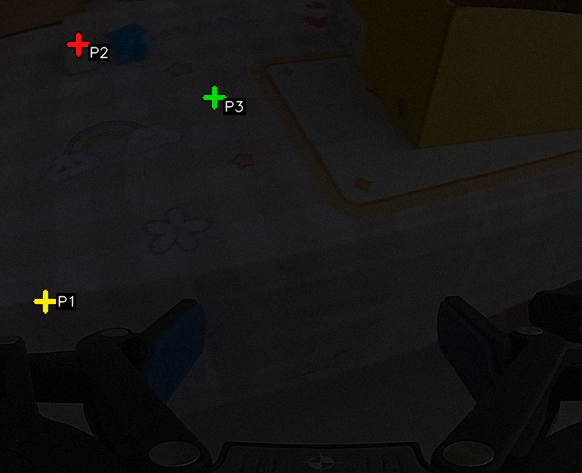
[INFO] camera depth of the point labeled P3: 40cm
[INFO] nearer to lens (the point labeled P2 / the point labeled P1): the point labeled P1
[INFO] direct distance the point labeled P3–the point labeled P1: 22cm
